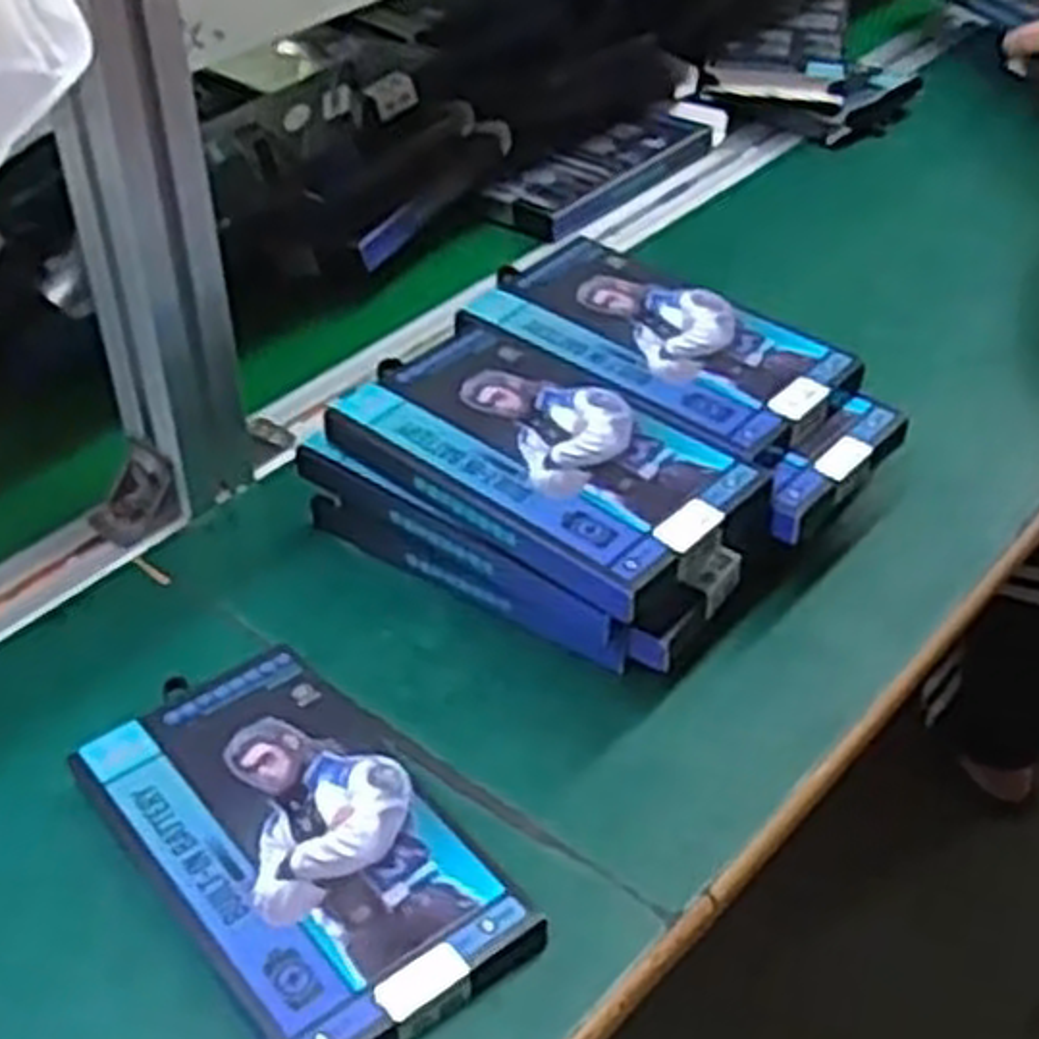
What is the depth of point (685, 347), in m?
0.624
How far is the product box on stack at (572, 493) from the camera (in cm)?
57.4
